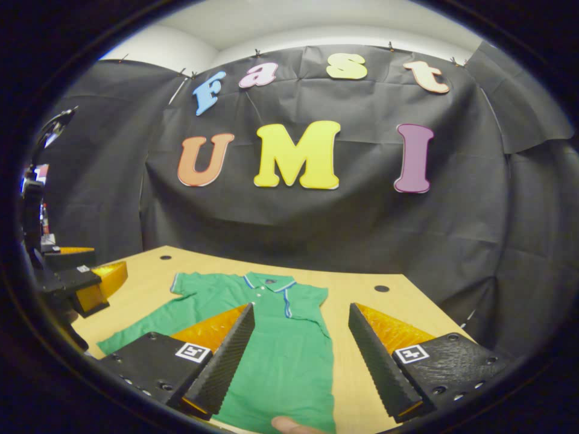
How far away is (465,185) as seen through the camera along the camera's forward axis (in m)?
0.500

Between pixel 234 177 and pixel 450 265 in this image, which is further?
pixel 234 177

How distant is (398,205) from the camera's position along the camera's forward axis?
63.6 cm

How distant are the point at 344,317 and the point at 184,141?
3.743ft

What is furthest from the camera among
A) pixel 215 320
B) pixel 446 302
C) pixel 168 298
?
pixel 446 302

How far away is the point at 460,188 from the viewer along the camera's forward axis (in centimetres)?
51.2

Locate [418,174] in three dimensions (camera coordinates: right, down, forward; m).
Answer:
(0.473, -0.185, 0.582)

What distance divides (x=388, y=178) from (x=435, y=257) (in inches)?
15.51

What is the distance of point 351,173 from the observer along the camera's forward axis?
67.3 cm

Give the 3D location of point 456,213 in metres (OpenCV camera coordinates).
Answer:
(0.631, -0.020, 0.527)

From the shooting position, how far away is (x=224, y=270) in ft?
2.148

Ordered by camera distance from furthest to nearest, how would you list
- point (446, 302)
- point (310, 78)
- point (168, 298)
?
1. point (310, 78)
2. point (446, 302)
3. point (168, 298)

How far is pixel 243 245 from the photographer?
81.8cm

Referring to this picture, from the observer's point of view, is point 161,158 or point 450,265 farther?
point 161,158

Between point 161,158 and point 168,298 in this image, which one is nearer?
point 168,298

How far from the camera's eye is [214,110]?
0.851 metres

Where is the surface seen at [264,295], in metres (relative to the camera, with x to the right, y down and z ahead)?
(-0.074, 0.250, 0.498)

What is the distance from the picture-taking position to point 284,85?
72.6cm

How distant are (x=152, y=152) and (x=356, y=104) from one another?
110.1cm

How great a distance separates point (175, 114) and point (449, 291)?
5.758ft

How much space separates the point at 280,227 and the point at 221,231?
282 millimetres

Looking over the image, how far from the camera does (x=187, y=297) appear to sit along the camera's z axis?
43.3 centimetres

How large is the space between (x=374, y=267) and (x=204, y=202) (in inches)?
31.69
